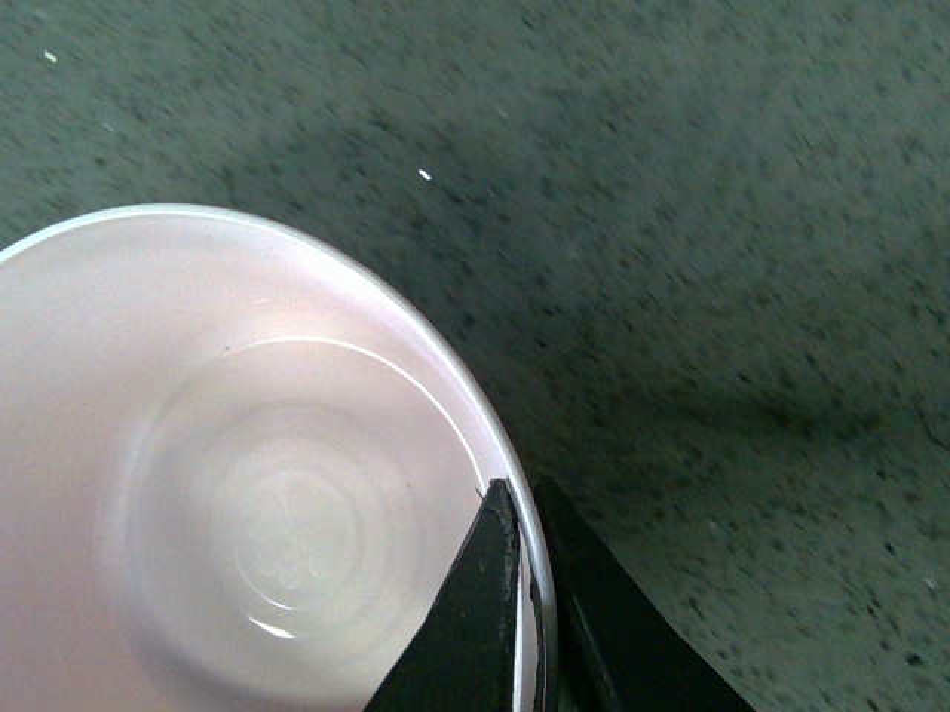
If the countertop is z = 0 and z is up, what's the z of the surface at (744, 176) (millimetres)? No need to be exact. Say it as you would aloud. Zero millimetres
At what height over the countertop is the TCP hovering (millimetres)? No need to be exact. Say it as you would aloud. Thirty-six millimetres
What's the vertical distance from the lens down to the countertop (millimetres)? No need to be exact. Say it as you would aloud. One hundred thirty-eight millimetres
